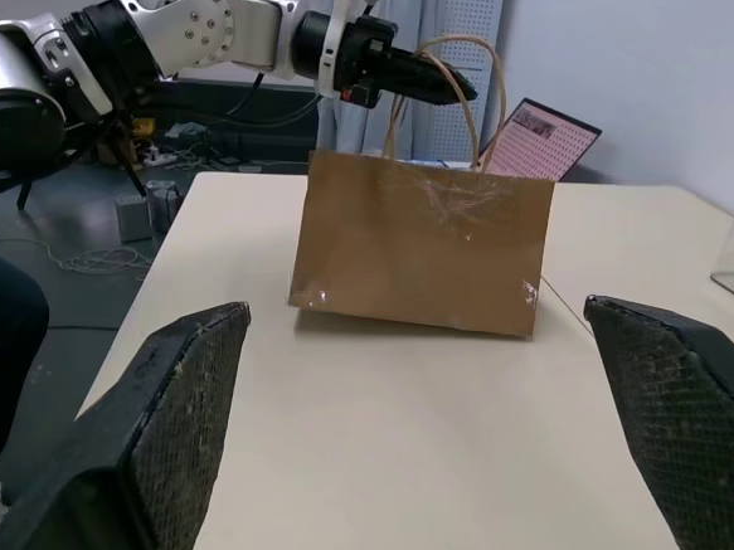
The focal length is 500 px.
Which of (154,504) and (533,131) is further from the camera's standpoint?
(533,131)

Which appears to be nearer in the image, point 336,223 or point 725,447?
point 725,447

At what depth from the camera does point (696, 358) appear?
6.9 cm

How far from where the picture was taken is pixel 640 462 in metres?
0.083

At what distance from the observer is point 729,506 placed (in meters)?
0.063

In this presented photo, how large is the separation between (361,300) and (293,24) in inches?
8.19

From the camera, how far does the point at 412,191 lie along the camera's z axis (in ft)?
1.250

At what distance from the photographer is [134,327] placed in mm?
376

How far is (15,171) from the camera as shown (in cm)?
30.3

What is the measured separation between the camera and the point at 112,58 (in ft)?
1.058

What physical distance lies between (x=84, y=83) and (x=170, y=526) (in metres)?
0.335

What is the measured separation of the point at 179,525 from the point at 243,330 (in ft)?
0.131

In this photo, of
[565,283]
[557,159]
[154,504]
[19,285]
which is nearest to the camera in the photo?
[154,504]

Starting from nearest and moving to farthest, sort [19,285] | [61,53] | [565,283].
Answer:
[61,53] → [565,283] → [19,285]

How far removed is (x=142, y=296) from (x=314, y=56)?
239mm

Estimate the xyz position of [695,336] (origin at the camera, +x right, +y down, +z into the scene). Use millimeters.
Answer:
(49, 9, 73)

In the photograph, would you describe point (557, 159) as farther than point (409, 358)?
Yes

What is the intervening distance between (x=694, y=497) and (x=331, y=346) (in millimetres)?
311

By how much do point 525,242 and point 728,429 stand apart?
337mm

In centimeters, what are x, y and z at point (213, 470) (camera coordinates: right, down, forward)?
(-2.5, 3.2, 8.1)

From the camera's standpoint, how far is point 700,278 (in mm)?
509

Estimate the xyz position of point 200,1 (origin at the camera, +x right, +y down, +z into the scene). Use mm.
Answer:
(-111, -183, 328)

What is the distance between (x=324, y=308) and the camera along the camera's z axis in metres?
0.383
